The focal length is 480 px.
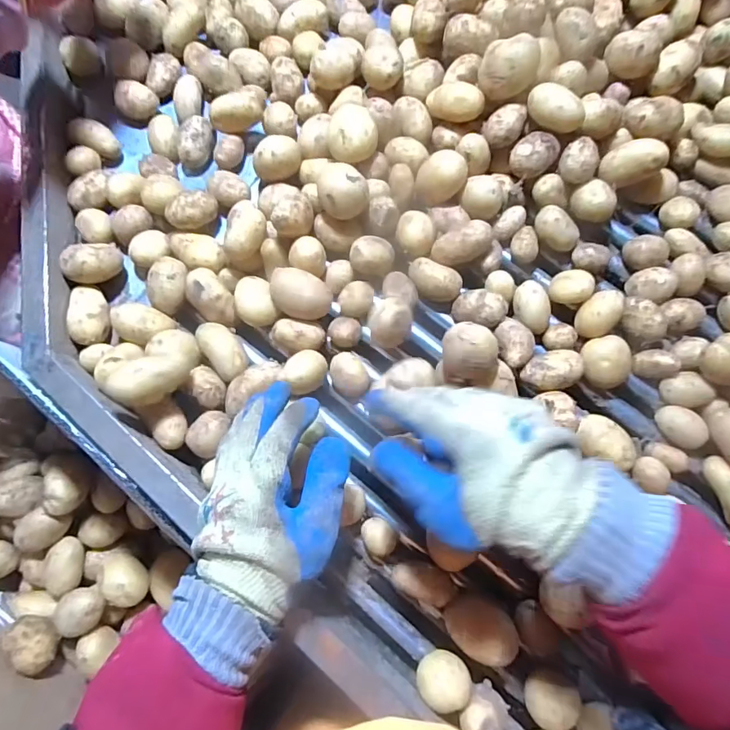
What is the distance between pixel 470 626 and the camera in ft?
1.276

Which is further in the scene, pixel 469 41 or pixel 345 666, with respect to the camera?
pixel 469 41

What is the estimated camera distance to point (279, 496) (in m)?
0.335

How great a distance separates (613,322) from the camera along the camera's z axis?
1.448ft

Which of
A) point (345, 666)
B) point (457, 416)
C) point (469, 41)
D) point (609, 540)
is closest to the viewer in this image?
point (609, 540)

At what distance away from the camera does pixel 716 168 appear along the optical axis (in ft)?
1.613

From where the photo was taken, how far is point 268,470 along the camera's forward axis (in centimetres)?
33.5

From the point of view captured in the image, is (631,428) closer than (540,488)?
No

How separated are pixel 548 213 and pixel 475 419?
273 mm

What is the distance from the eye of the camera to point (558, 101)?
17.40 inches

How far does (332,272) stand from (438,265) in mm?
103

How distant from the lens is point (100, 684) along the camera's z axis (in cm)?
29.4

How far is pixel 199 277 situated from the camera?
0.459 meters

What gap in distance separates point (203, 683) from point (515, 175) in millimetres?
491

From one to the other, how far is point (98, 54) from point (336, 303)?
0.429 metres

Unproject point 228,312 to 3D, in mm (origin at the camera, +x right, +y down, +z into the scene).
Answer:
(-132, -51, 464)

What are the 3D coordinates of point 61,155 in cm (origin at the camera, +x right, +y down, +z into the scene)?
(-31.8, -22.0, 50.3)

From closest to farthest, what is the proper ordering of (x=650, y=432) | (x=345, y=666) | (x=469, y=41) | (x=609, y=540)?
1. (x=609, y=540)
2. (x=345, y=666)
3. (x=650, y=432)
4. (x=469, y=41)

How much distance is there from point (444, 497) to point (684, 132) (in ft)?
1.556

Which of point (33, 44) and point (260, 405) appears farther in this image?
point (33, 44)

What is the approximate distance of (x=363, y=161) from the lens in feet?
1.592

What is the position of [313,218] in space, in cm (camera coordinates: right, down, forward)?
(-5.1, -14.5, 47.4)

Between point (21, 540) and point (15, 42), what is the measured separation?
0.496 metres
